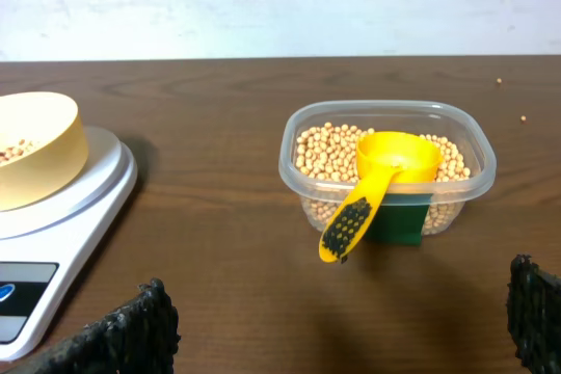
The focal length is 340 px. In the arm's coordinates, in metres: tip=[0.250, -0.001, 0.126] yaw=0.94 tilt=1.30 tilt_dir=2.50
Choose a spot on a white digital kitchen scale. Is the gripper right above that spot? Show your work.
White digital kitchen scale: pixel (52, 230)
Going straight down, the gripper lands: below the picture
Error right in the picture: about -0.218 m
Error up in the picture: about 0.128 m
Picture right, in the arm's axes = (cos(yaw), sin(yaw)) = (cos(0.94), sin(0.94)) = (0.590, 0.808)
Picture up, in the arm's axes = (-sin(yaw), cos(yaw)) = (-0.808, 0.590)
Move = error right * picture right + error up * picture up = -0.218 * (0.590, 0.808) + 0.128 * (-0.808, 0.590) = (-0.232, -0.101) m
Goal = tip + move = (0.250, -0.001) + (-0.232, -0.101) = (0.018, -0.102) m
Distance to move = sqrt((-0.232)^2 + (-0.101)^2) = 0.253 m
Lined up (within 0.02 m)? 0.253 >= 0.02, so no
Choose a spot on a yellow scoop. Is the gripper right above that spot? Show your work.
Yellow scoop: pixel (398, 157)
Going straight down, the gripper lands: below the picture
Error right in the picture: about 0.056 m
Error up in the picture: about 0.175 m
Picture right, in the arm's axes = (cos(yaw), sin(yaw)) = (cos(0.94), sin(0.94)) = (0.590, 0.808)
Picture up, in the arm's axes = (-sin(yaw), cos(yaw)) = (-0.808, 0.590)
Move = error right * picture right + error up * picture up = 0.056 * (0.590, 0.808) + 0.175 * (-0.808, 0.590) = (-0.108, 0.148) m
Goal = tip + move = (0.250, -0.001) + (-0.108, 0.148) = (0.142, 0.147) m
Distance to move = sqrt((-0.108)^2 + 0.148^2) = 0.183 m
Lined up (within 0.02 m)? 0.183 >= 0.02, so no
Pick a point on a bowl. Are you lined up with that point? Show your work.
Bowl: pixel (39, 121)
Going straight down, the gripper lands: below the picture
Error right in the picture: about -0.270 m
Error up in the picture: about 0.225 m
Picture right, in the arm's axes = (cos(yaw), sin(yaw)) = (cos(0.94), sin(0.94)) = (0.590, 0.808)
Picture up, in the arm's axes = (-sin(yaw), cos(yaw)) = (-0.808, 0.590)
Move = error right * picture right + error up * picture up = -0.270 * (0.590, 0.808) + 0.225 * (-0.808, 0.590) = (-0.341, -0.085) m
Goal = tip + move = (0.250, -0.001) + (-0.341, -0.085) = (-0.091, -0.086) m
Distance to move = sqrt((-0.341)^2 + (-0.085)^2) = 0.351 m
Lined up (within 0.02 m)? 0.351 >= 0.02, so no
